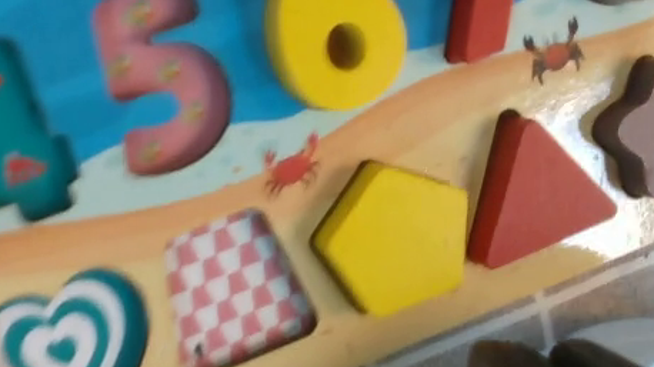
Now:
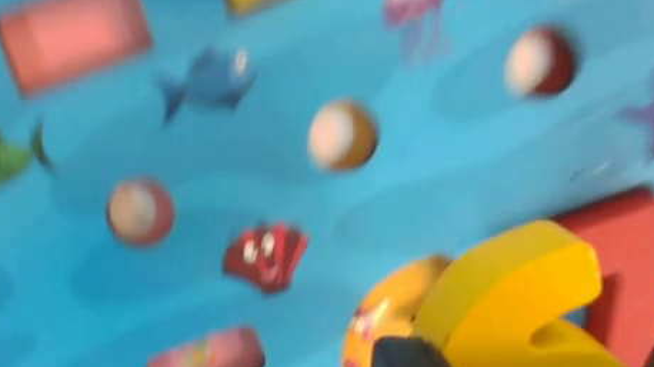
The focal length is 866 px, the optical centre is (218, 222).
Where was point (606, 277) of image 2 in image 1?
out of view
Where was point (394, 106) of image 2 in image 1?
out of view
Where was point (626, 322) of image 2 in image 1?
out of view
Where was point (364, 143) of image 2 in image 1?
out of view
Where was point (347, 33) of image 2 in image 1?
out of view
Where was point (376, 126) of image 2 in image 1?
out of view
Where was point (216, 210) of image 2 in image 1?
out of view
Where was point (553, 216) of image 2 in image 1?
out of view
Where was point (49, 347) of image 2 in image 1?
out of view
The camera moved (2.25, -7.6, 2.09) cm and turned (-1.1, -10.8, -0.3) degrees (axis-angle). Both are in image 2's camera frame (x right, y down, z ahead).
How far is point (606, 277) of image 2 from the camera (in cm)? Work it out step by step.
Match in image 1: out of view, so can't triangulate
Estimated depth ≈ 15.6 cm
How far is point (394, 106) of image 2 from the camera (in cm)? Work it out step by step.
Match in image 1: out of view, so can't triangulate
Estimated depth ≈ 15.6 cm
